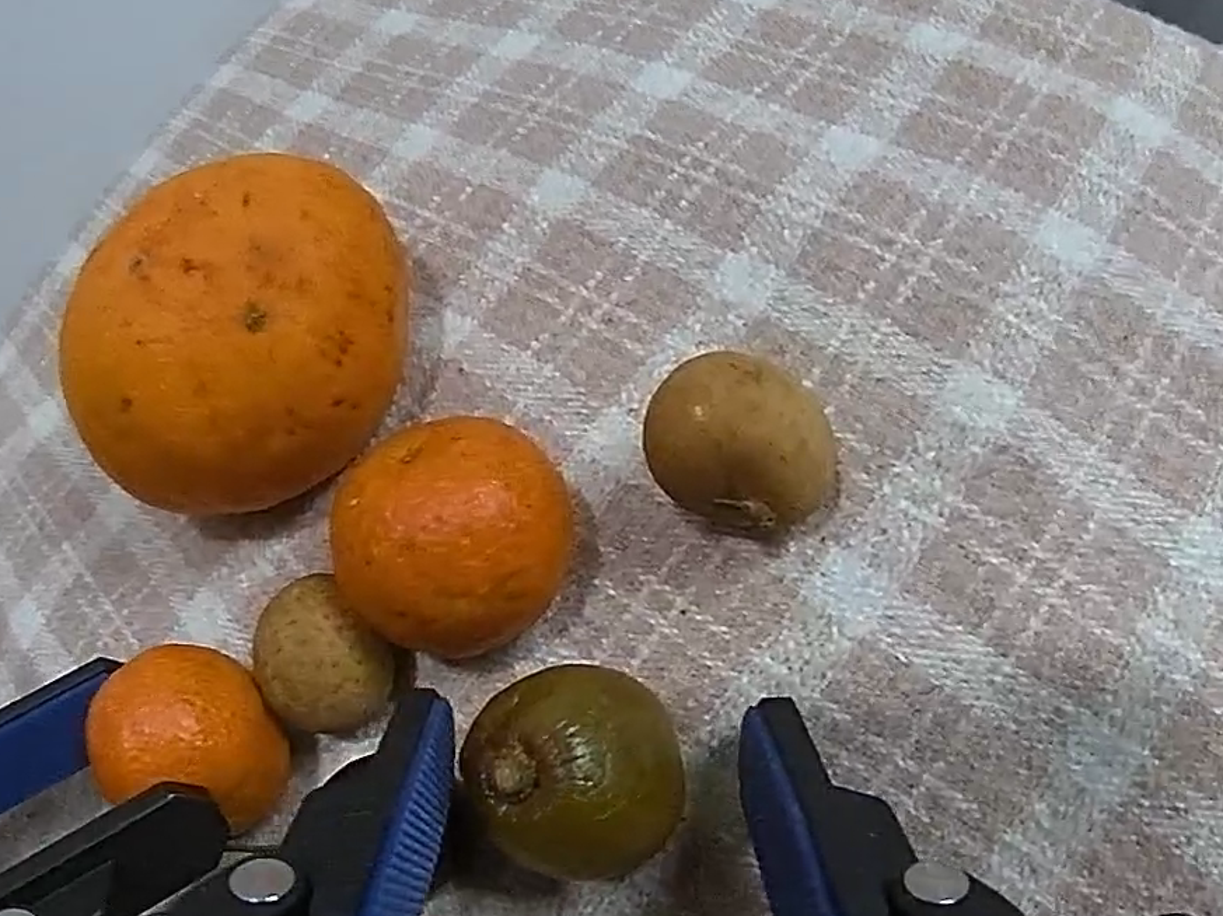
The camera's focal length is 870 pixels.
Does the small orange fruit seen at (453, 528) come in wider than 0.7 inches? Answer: yes
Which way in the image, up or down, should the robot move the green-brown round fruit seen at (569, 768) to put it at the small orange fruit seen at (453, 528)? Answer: up
